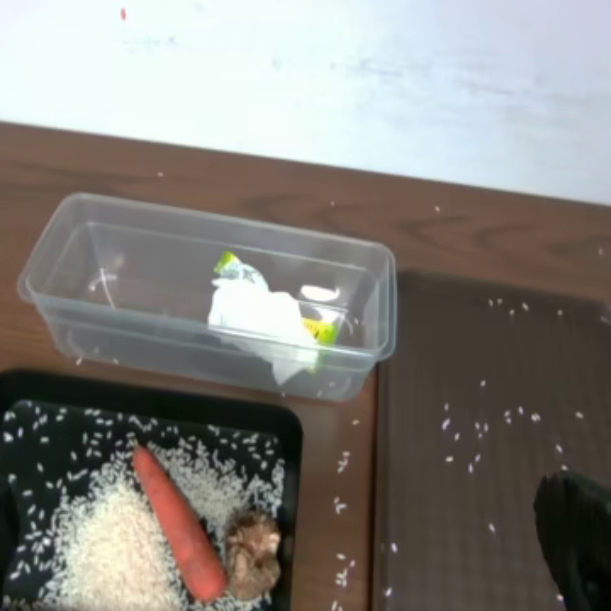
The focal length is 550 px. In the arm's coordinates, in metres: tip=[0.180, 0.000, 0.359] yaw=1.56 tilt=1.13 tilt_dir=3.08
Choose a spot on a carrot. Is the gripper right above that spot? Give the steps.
Carrot: at (190, 543)
Where the gripper would land: below the picture
Gap right in the picture ≈ -0.022 m
Gap up in the picture ≈ 0.084 m
Picture right, in the arm's axes = (cos(yaw), sin(yaw)) = (cos(1.56), sin(1.56)) = (0.011, 1.000)
Picture up, in the arm's axes = (-sin(yaw), cos(yaw)) = (-1.000, 0.011)
Move = gap right * picture right + gap up * picture up = -0.022 * (0.011, 1.000) + 0.084 * (-1.000, 0.011) = (-0.084, -0.021) m
Target = tip + move = (0.180, 0.000) + (-0.084, -0.021) = (0.096, -0.021) m
Distance to move = sqrt((-0.084)^2 + (-0.021)^2) = 0.087 m
Lined up (within 0.02 m)? 0.087 >= 0.02, so no
